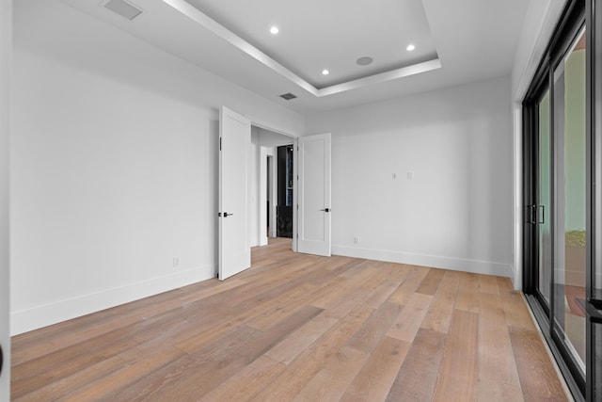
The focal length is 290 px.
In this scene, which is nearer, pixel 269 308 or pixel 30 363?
pixel 30 363

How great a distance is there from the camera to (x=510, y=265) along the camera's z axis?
4.00 metres

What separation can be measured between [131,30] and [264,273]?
3.29 meters

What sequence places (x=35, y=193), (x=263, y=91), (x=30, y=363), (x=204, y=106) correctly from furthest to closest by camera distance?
(x=263, y=91) > (x=204, y=106) > (x=35, y=193) > (x=30, y=363)

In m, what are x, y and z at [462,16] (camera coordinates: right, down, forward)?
(1.52, -1.74, 2.74)

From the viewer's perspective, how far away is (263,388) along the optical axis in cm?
171

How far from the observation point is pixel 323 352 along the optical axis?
6.91 feet

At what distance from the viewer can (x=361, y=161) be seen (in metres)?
5.30

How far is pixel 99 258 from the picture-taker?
2.83 m

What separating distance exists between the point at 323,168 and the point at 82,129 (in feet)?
12.3

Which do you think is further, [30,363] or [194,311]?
[194,311]

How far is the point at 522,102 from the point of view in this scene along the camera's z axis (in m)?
3.36

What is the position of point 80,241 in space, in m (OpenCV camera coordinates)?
(-2.05, 0.38, 2.69)

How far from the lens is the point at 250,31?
3336 mm

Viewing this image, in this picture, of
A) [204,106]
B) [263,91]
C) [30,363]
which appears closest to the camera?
[30,363]

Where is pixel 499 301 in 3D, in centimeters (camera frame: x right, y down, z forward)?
(213, 108, 310)

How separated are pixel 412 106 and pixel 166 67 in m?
3.69

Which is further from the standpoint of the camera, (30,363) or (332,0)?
(332,0)

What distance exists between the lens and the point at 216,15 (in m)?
3.03

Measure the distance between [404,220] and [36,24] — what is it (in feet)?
16.4

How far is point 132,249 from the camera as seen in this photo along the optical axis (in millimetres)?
3104

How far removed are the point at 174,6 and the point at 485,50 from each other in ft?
11.0

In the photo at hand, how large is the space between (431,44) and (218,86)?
283cm
